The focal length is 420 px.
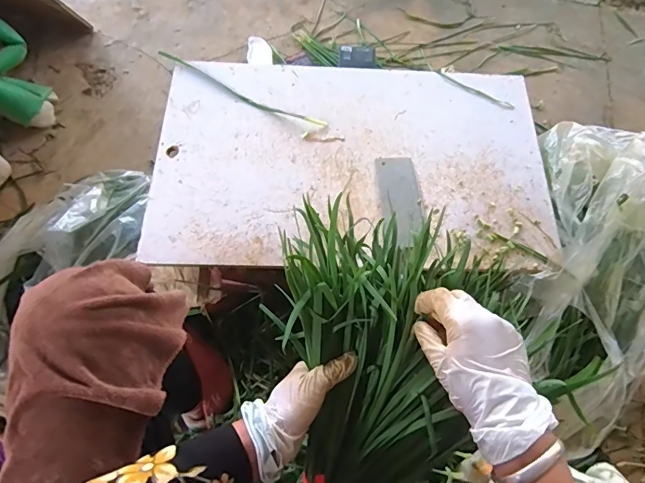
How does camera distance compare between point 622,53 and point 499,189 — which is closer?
point 499,189

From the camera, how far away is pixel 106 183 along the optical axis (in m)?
0.91

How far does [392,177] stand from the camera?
707 millimetres

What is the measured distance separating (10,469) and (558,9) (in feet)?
5.46

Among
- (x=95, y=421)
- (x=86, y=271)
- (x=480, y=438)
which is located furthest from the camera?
(x=86, y=271)

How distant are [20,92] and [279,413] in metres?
1.08

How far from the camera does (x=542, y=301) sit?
659mm

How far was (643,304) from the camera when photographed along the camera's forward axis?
26.09 inches

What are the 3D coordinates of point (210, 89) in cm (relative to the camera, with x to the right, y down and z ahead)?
(-20.4, -28.1, 78.2)

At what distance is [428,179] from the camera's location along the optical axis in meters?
0.71

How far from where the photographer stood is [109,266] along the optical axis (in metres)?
0.49

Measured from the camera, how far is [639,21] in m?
1.29

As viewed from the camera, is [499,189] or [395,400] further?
[499,189]

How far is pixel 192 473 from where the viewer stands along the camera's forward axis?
1.202ft

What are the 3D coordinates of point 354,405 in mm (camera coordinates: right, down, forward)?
(34, 174, 441)

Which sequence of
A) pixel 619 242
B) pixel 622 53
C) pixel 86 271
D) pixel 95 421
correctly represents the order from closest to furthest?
pixel 95 421 → pixel 86 271 → pixel 619 242 → pixel 622 53

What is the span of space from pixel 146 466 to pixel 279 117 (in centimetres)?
57.4

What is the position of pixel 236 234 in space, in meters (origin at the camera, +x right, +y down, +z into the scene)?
(-0.134, -0.011, 0.667)

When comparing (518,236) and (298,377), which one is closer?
(298,377)

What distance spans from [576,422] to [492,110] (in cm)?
55.2

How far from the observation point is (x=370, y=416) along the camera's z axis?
428 millimetres

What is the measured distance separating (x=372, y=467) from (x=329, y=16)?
1.26m

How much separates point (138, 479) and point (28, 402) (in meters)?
0.14
